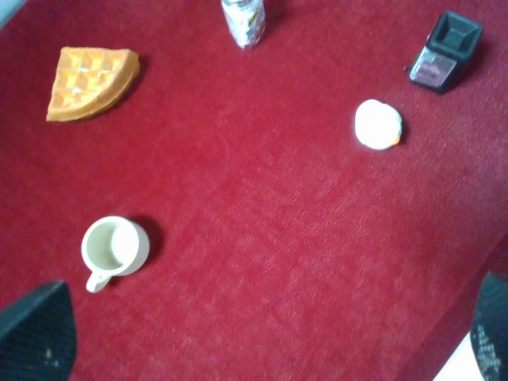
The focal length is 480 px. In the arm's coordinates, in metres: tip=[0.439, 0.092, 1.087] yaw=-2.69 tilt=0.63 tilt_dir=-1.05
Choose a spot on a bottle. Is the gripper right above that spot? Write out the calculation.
Bottle: at (244, 15)
Spot straight below the gripper: (278, 306)
Offset right in the picture: about -0.029 m
Offset up in the picture: about 0.271 m
Picture right, in the arm's axes = (cos(yaw), sin(yaw)) = (cos(-2.69), sin(-2.69)) = (-0.900, -0.436)
Picture up, in the arm's axes = (-sin(yaw), cos(yaw)) = (0.436, -0.900)
Move = offset right * picture right + offset up * picture up = -0.029 * (-0.900, -0.436) + 0.271 * (0.436, -0.900) = (0.144, -0.231) m
Target = tip + move = (0.439, 0.092) + (0.144, -0.231) = (0.583, -0.139) m
Distance to move = sqrt(0.144^2 + (-0.231)^2) = 0.272 m
Lined up (within 0.02 m)? 0.272 >= 0.02, so no
